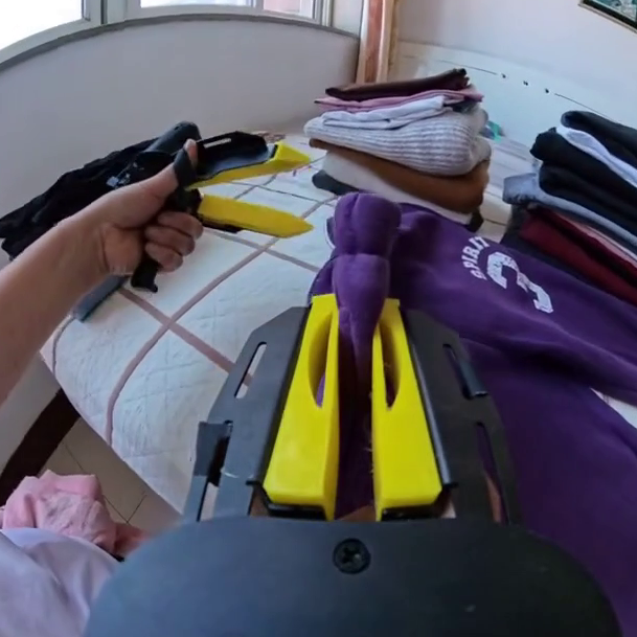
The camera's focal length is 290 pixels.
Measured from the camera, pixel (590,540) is 5 inches away.
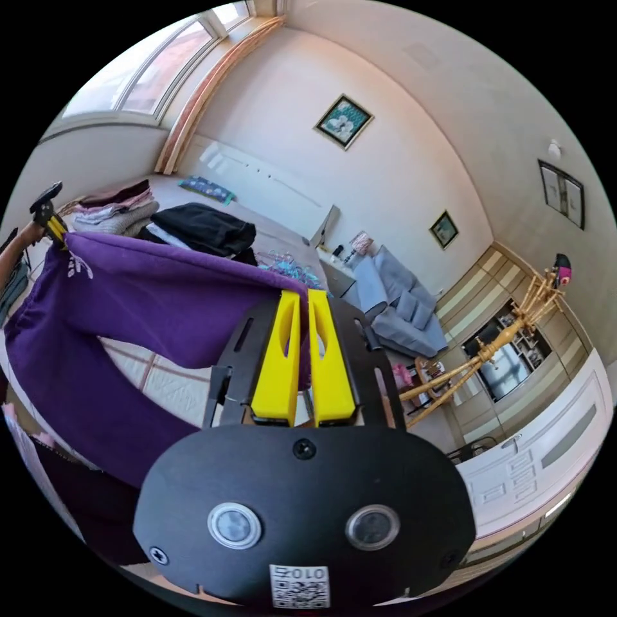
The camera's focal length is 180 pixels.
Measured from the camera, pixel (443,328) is 110 inches away.
